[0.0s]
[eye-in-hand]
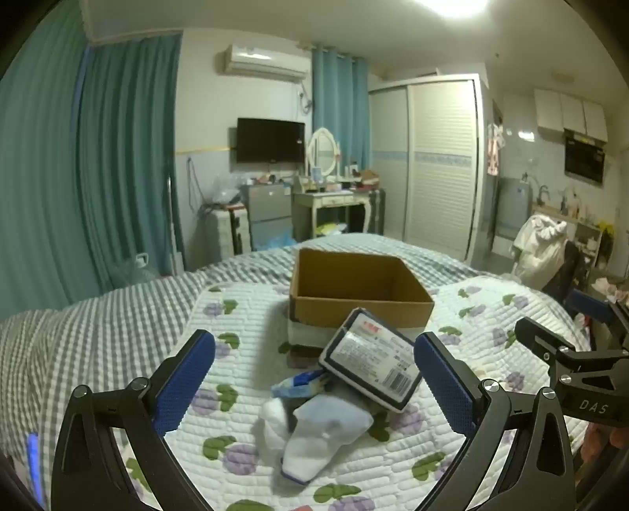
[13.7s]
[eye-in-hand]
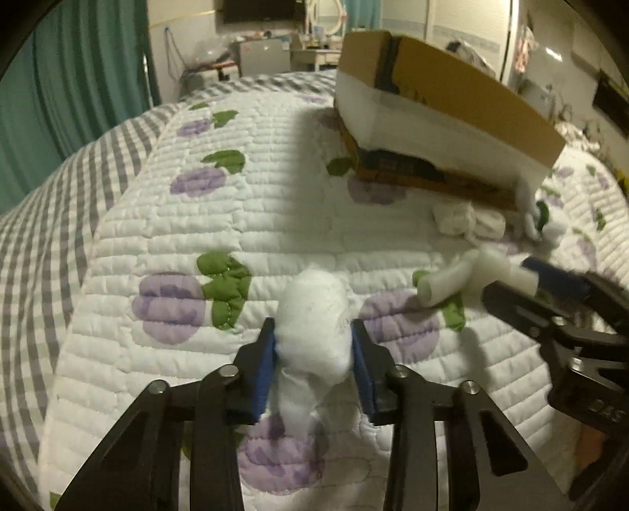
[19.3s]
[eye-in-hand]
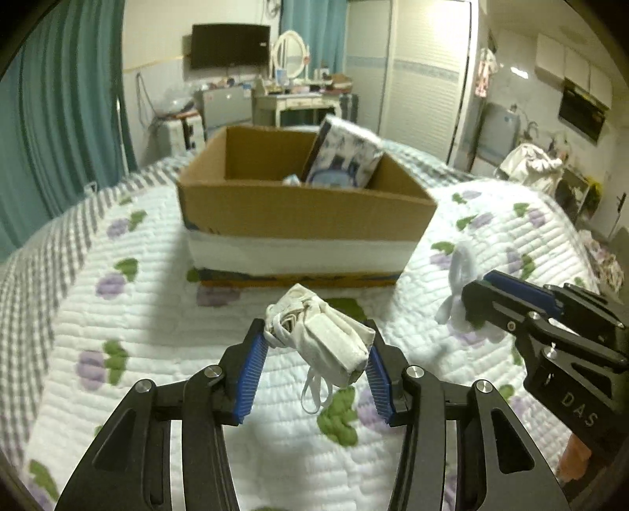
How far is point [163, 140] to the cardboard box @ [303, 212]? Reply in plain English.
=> Looks like 172.3 cm.
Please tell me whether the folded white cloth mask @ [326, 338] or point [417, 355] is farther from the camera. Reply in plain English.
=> My answer is point [417, 355].
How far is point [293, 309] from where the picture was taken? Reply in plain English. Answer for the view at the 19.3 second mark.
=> The depth is 10.2 cm.
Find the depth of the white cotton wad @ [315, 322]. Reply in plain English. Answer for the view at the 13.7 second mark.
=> Depth: 9.6 cm.
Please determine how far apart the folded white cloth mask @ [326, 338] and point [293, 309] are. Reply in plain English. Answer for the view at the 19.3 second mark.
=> Estimated: 2.1 cm.
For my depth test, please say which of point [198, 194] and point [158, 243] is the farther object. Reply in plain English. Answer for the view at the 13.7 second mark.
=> Point [198, 194] is the farther one.
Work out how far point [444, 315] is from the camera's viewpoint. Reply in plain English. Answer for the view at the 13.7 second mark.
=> 11.8 cm or so.
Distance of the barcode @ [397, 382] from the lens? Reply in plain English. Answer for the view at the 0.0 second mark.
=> Roughly 23.2 cm from the viewpoint.
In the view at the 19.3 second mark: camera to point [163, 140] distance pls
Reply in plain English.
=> Estimated at 129.2 cm.
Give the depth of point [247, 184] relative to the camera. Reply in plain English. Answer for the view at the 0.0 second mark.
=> I'd say 185.3 cm.
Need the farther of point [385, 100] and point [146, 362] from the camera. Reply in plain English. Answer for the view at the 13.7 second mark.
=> My answer is point [385, 100].
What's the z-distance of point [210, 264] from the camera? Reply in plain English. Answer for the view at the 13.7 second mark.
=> 12.7 cm, roughly.
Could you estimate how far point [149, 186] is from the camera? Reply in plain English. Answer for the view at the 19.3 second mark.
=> Roughly 33.0 cm.
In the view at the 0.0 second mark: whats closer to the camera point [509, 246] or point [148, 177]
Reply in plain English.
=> The nearer one is point [148, 177].
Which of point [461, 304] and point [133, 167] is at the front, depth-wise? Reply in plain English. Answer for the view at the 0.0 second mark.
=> Should be point [461, 304].
